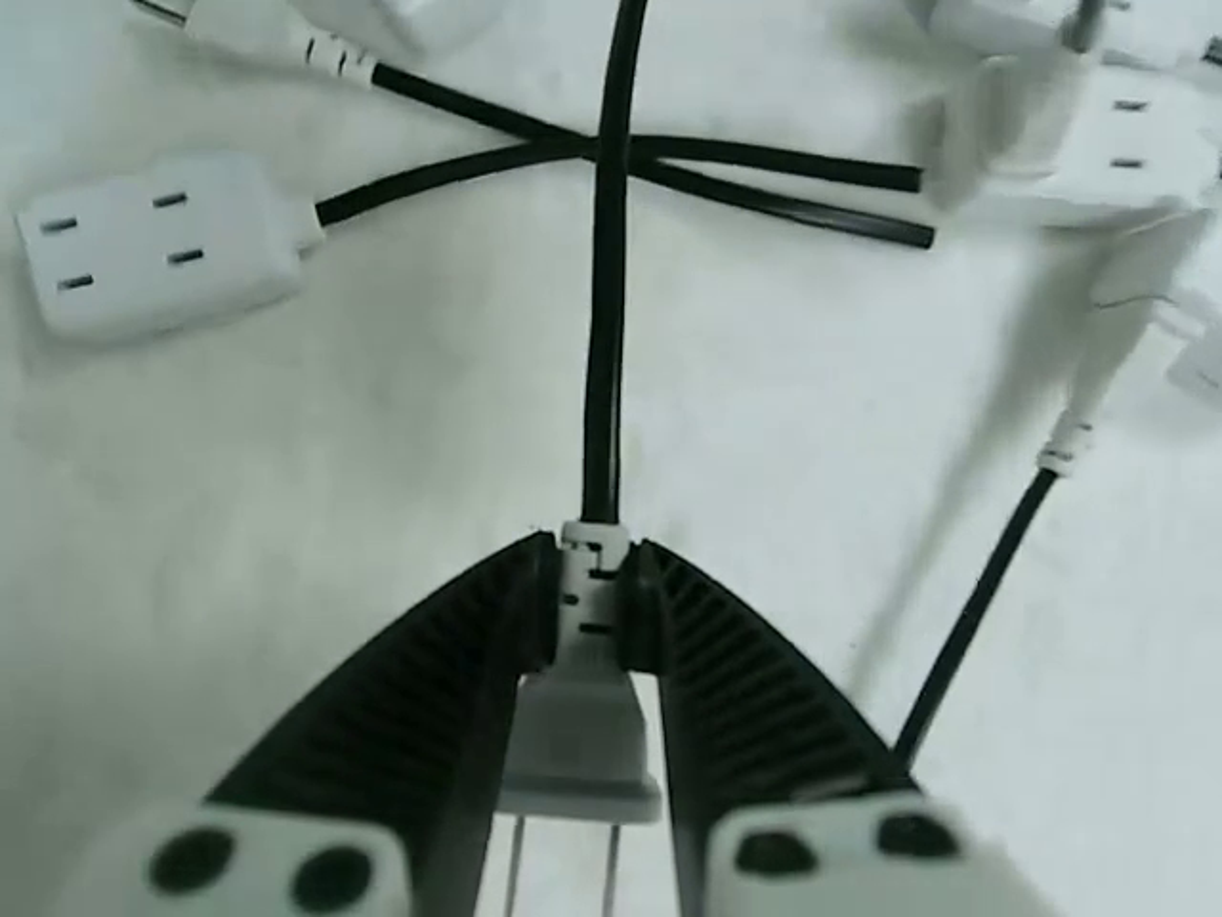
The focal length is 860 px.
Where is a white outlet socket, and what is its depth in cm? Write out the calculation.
Pixel: (155, 251)
Edge pixels: (149, 167), (194, 323)
Size in the image = √((194 - 149)² + (323 - 167)²) = 162 px
Real size ≈ 3.4 cm
Distance = focal length × real size / size in the image = 860 × 3.4 / 162 = 18.0 cm
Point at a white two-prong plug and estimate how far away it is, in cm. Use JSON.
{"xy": [575, 717], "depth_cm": 13.1}
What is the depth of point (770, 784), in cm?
8.6
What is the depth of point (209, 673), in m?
0.189
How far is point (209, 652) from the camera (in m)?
0.190
